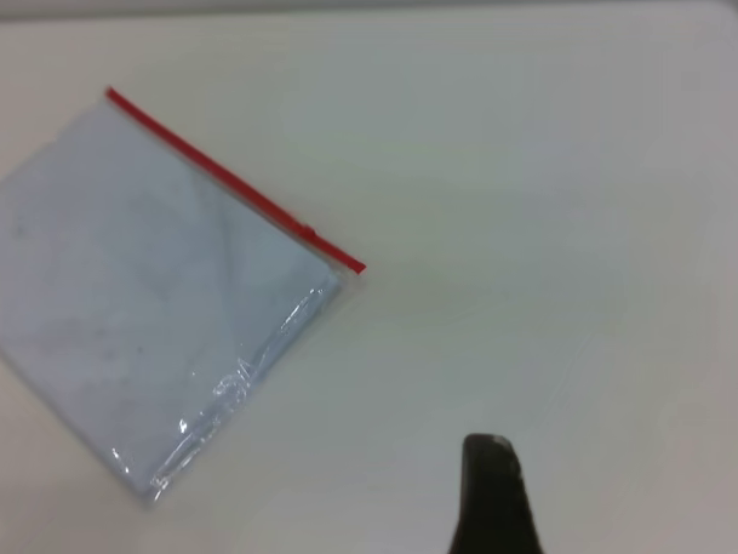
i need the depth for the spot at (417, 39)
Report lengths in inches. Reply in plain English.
I'd say 27 inches.
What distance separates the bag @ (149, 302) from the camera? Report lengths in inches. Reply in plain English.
About 23 inches.
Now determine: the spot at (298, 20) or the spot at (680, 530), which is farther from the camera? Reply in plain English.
It's the spot at (298, 20).
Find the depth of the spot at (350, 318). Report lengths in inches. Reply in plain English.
About 22 inches from the camera.
